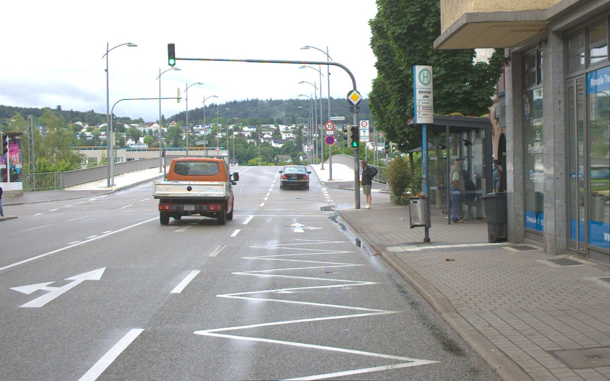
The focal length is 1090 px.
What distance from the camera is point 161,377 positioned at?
321 inches

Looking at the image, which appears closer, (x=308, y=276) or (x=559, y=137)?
(x=308, y=276)

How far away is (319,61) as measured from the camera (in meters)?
41.2

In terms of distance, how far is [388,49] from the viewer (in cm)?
3744

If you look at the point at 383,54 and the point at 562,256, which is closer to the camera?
the point at 562,256

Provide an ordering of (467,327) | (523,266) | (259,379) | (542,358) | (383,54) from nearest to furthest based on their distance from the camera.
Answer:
(259,379) < (542,358) < (467,327) < (523,266) < (383,54)

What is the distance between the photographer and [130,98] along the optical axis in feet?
220

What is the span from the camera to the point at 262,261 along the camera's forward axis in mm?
18093

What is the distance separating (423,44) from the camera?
33.1 meters

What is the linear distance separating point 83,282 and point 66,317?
3328mm

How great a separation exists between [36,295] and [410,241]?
11.1 metres

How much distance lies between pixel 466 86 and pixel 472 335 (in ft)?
75.2

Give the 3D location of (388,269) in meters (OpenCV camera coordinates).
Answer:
(1.32, 1.28, 16.95)

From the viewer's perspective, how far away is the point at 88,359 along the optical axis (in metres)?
8.91

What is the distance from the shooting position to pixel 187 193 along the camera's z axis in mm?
29835

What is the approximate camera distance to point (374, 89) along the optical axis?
41.2 meters

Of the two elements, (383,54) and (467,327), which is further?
(383,54)

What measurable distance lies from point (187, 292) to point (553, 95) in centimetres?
693

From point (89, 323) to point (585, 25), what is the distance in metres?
8.46

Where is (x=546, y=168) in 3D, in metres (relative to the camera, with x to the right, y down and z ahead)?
(4.38, -0.33, 19.61)

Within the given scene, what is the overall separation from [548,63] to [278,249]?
6434 millimetres

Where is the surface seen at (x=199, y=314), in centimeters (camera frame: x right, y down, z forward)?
(-110, 135, 1157)

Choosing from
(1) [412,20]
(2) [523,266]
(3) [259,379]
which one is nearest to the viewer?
(3) [259,379]
